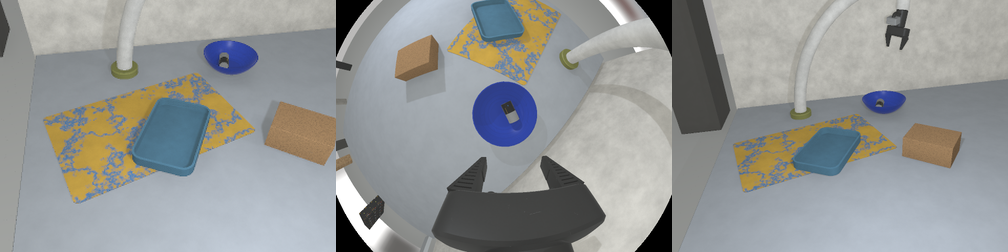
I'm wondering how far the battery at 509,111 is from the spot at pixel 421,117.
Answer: 30.7 cm.
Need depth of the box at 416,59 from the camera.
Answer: 23.1 cm.
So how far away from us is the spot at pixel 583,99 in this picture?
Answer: 42.2 cm.
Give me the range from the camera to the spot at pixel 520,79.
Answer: 34.6 cm.
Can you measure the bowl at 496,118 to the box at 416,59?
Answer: 32.8 cm.
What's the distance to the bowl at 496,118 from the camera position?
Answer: 35.1 cm.
